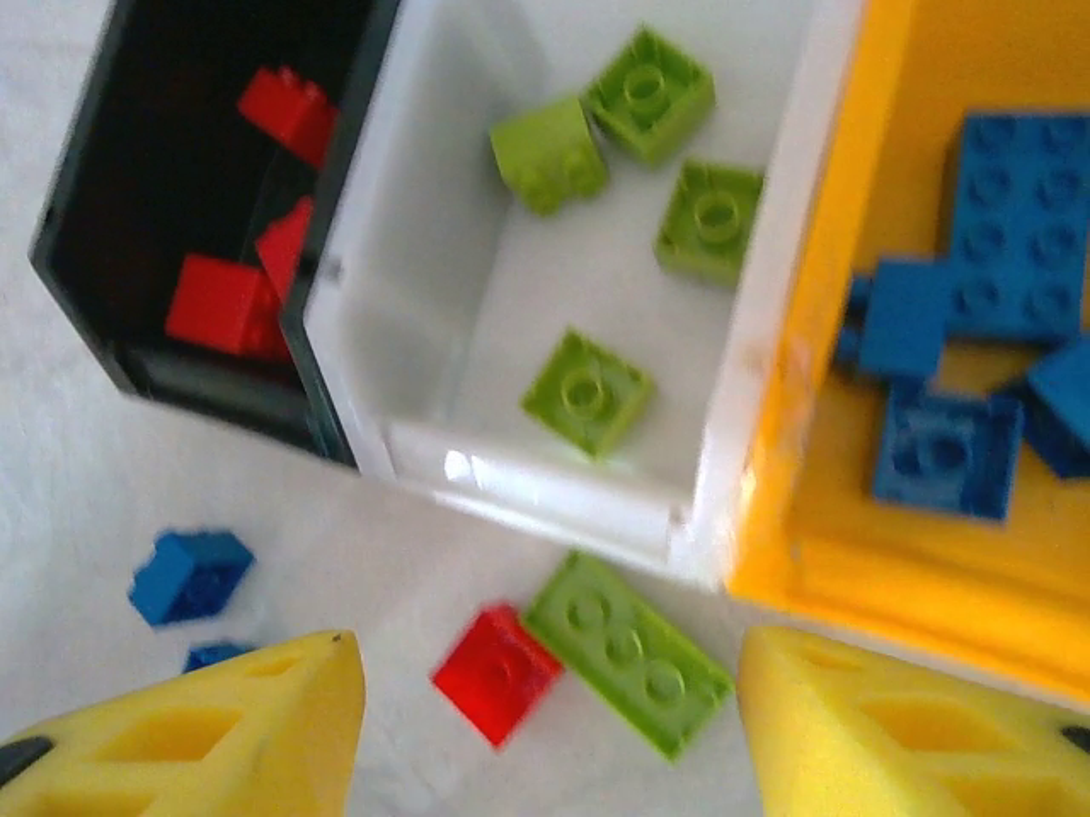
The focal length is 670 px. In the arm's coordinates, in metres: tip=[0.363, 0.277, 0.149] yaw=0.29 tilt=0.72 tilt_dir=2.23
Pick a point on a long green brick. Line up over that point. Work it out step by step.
Long green brick: pixel (588, 620)
Where the gripper would land: (671, 594)
Offset right in the picture ~ -0.025 m
Offset up in the picture ~ -0.007 m
Picture right, in the arm's axes = (cos(yaw), sin(yaw)) = (cos(0.29), sin(0.29)) = (0.958, 0.286)
Picture up, in the arm's axes = (-sin(yaw), cos(yaw)) = (-0.286, 0.958)
Move = offset right * picture right + offset up * picture up = -0.025 * (0.958, 0.286) + (-0.007) * (-0.286, 0.958) = (-0.022, -0.014) m
Target = tip + move = (0.363, 0.277) + (-0.022, -0.014) = (0.341, 0.263) m
Length of the move = sqrt((-0.022)**2 + (-0.014)**2) = 0.026 m
Lined up to begin with (within 0.02 m)? 0.026 >= 0.02, so no
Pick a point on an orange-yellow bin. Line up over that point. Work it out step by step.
Orange-yellow bin: pixel (993, 596)
Where the gripper would land: (671, 594)
Offset right in the picture ~ 0.078 m
Offset up in the picture ~ 0.004 m
Picture right, in the arm's axes = (cos(yaw), sin(yaw)) = (cos(0.29), sin(0.29)) = (0.958, 0.286)
Picture up, in the arm's axes = (-sin(yaw), cos(yaw)) = (-0.286, 0.958)
Move = offset right * picture right + offset up * picture up = 0.078 * (0.958, 0.286) + 0.004 * (-0.286, 0.958) = (0.074, 0.026) m
Target = tip + move = (0.363, 0.277) + (0.074, 0.026) = (0.437, 0.303) m
Length of the move = sqrt(0.074**2 + 0.026**2) = 0.078 m
Lined up to begin with (within 0.02 m)? 0.078 >= 0.02, so no
